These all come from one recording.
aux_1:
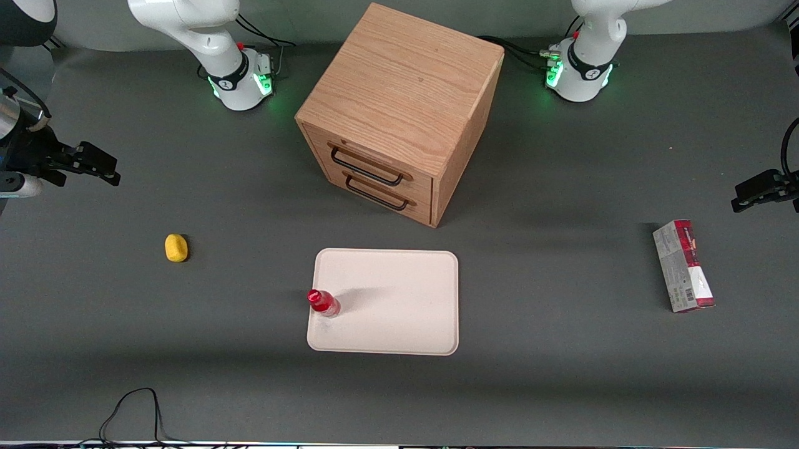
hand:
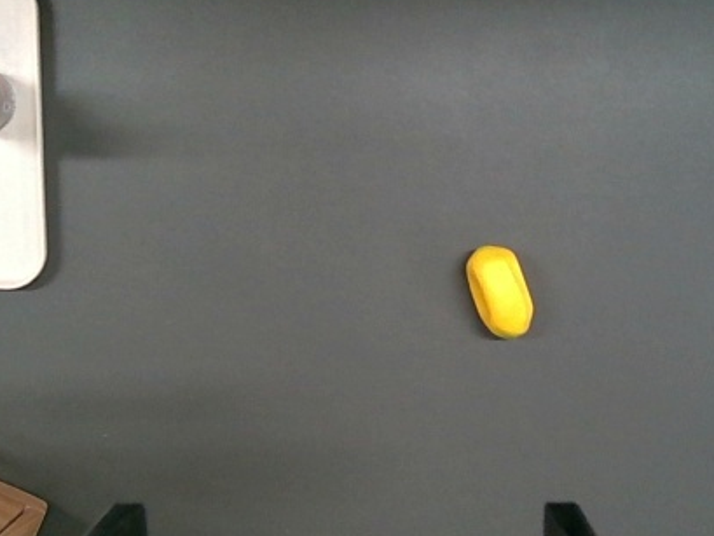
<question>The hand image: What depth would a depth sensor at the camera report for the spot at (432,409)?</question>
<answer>Somewhere near 24.1 inches.</answer>
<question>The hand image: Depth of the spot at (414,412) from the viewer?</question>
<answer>The depth is 24.1 inches.</answer>
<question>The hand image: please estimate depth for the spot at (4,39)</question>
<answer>The spot at (4,39) sits about 22.6 inches away.</answer>
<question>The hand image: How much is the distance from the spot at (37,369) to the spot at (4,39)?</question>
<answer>Looks like 11.2 inches.</answer>
